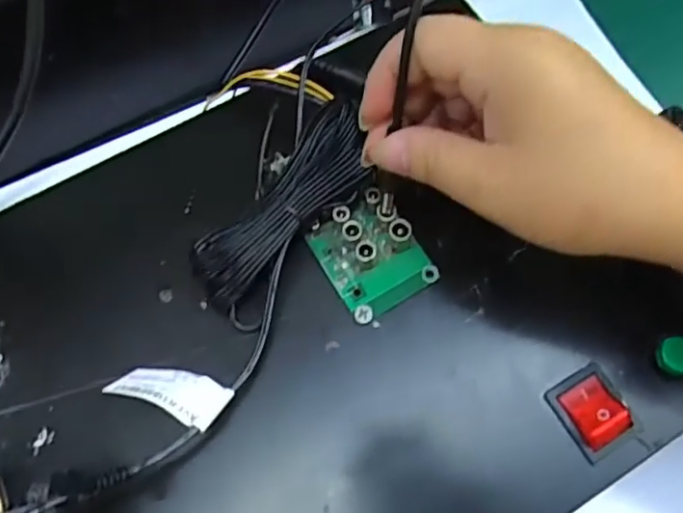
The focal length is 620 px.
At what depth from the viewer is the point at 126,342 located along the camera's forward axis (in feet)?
0.85

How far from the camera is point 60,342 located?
0.26 m

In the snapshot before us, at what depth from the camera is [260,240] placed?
0.817ft

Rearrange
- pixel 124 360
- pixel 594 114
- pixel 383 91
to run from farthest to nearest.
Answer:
pixel 124 360 → pixel 383 91 → pixel 594 114

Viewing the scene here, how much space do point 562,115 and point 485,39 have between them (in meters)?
0.03

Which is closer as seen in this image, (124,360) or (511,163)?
(511,163)

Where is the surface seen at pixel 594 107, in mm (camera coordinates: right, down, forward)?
(75, -44, 179)

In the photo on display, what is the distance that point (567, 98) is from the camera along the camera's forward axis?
0.18 m

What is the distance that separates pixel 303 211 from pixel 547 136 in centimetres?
10.1

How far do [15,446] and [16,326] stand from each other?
0.159ft

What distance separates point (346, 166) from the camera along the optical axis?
0.25 meters

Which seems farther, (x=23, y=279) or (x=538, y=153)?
(x=23, y=279)

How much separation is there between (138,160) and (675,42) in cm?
37.0

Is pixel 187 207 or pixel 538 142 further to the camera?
pixel 187 207

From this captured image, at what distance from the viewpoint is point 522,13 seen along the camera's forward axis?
0.39 meters

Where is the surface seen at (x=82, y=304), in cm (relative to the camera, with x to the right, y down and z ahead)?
(-10.8, 2.0, 26.6)

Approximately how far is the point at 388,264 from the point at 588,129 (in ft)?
0.34

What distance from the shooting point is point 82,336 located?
26.1 cm

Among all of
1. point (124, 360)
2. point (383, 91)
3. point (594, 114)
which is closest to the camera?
point (594, 114)

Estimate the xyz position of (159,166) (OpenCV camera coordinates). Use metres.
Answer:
(-0.081, -0.040, 0.284)

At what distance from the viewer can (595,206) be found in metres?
0.18

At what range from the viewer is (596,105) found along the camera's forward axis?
18.1 cm

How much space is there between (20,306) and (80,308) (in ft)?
0.08
